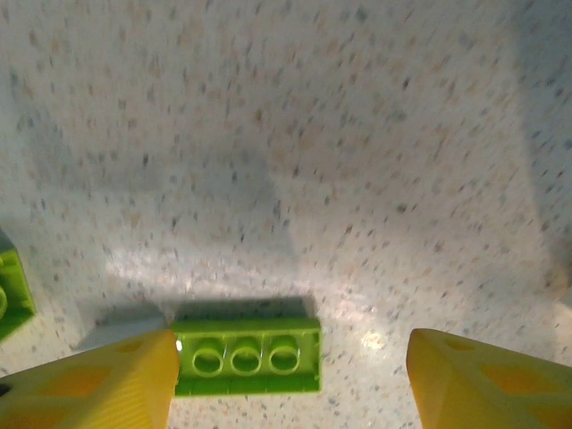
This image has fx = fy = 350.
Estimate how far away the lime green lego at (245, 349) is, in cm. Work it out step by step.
Real size ≈ 3.2 cm
Opposite edges: (245, 320), (247, 393)
Size in the image = √((247 − 245)² + (393 − 320)²) = 73 px
Distance = focal length × real size ÷ size in the image = 350 × 3.2 ÷ 73 = 15.3 cm
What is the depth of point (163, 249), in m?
0.145
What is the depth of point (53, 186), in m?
0.138
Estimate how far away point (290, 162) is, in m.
0.138
